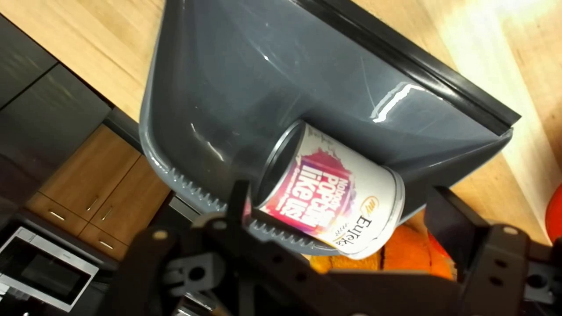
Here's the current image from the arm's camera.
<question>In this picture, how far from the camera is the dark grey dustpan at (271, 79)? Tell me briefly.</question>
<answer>Somewhere near 24.7 centimetres.</answer>
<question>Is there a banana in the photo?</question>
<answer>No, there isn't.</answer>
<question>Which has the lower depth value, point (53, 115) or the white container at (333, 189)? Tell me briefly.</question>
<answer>Going with the white container at (333, 189).</answer>
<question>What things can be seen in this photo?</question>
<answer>A dark grey dustpan, a white container with a pink label, orange and red objects, a wooden surface, cabinets, a microwave-like appliance and black gripper parts.</answer>
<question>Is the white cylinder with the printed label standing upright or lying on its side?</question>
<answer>It is lying on its side.</answer>
